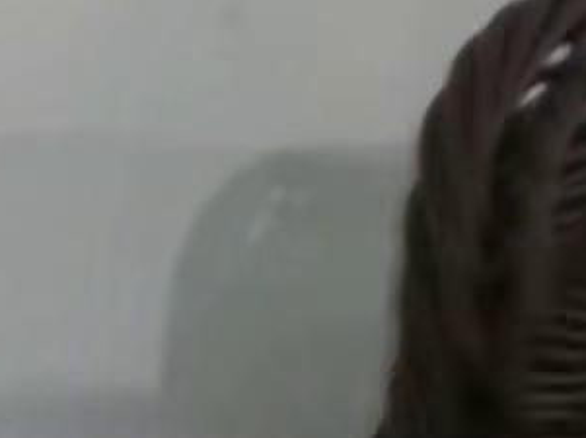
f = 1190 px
Give me the depth of the surface at (139, 115). Report lengths in millimetres. Just the number.
233
Estimate how far from the lens the surface at (378, 215) is. Report lengths in millimetres. Just the number.
245
Work out how far the surface at (2, 392) is from the camera's viewpoint. Report lengths in millimetres. Just the number.
210
I want to know how far the surface at (351, 18) is from the camera. Report lengths in millimetres. Just the number.
254
What's the z-distance of the surface at (316, 125) from the camera? Report lengths in millimetres. Just the number.
245
distance the surface at (351, 18) and the surface at (378, 215)
Report lengths in millimetres. Just the number.
42
